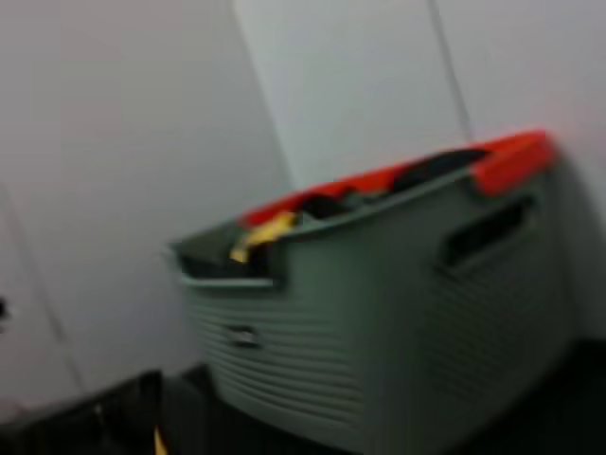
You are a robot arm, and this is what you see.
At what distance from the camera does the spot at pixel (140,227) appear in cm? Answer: 78.1
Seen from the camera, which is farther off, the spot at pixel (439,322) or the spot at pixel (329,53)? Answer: spot at pixel (329,53)
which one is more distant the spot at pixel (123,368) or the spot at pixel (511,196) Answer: spot at pixel (123,368)
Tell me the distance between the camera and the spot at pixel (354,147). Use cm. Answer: 74.2
